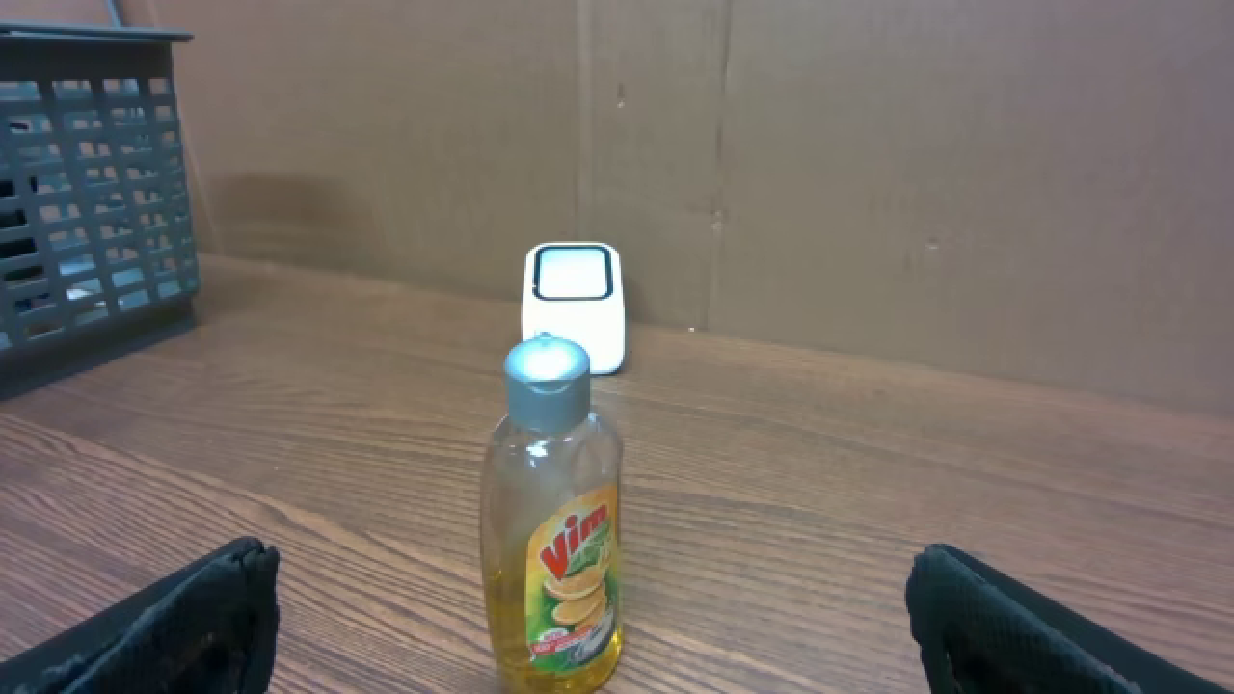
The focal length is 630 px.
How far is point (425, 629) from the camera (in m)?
0.311
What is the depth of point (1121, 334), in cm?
50.7
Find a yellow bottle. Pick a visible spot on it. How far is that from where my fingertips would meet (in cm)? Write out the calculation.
Where the fingertips would meet: pixel (609, 573), depth ≈ 9.5 cm
Yellow bottle: pixel (550, 494), depth ≈ 22.9 cm
Ahead = object depth - fingertip depth = 22.9 - 9.5 = 13.4 cm
Right of the fingertips ≈ -2.2 cm
Down from the fingertips ≈ 2.0 cm
Total distance = sqrt(ahead^2 + right^2 + down^2) = sqrt(13.4^2 + (-2.2)^2 + 2.0^2) = 13.7 cm
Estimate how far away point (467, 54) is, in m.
0.651
